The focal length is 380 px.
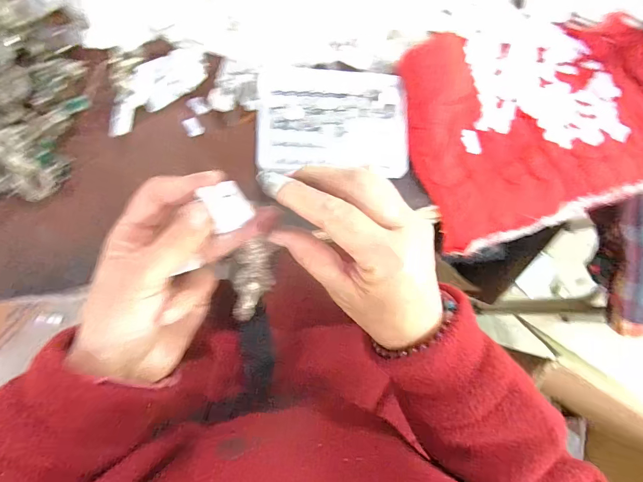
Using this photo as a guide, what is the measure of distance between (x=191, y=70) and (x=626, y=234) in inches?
27.90

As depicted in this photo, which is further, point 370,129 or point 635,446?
point 635,446

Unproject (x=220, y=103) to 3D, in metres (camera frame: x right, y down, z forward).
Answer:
(-0.094, -0.128, 0.354)

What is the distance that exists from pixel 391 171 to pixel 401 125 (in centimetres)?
4.5

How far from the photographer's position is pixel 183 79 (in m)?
0.350

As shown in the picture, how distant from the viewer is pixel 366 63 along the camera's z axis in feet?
1.206

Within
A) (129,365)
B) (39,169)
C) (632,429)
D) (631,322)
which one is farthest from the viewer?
(632,429)

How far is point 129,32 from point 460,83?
304 mm

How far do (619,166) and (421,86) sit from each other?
8.90 inches

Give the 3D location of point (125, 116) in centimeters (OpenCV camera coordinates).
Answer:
(-17.3, -11.0, 33.6)

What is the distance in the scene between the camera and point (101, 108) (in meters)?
0.335

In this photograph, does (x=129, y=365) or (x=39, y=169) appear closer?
(x=129, y=365)

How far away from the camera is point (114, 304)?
8.28 inches

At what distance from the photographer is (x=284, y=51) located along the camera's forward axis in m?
0.367

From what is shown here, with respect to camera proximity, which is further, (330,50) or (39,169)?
(330,50)

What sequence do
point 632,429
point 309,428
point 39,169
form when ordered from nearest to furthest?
1. point 309,428
2. point 39,169
3. point 632,429

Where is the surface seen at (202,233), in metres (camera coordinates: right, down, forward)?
(-0.066, -0.004, 0.212)

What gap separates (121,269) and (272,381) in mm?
196

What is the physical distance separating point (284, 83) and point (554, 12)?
11.32 inches

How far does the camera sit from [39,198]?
1.065 feet

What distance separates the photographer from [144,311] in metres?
0.215

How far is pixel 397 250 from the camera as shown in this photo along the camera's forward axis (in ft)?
0.645

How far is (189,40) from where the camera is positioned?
1.164 feet
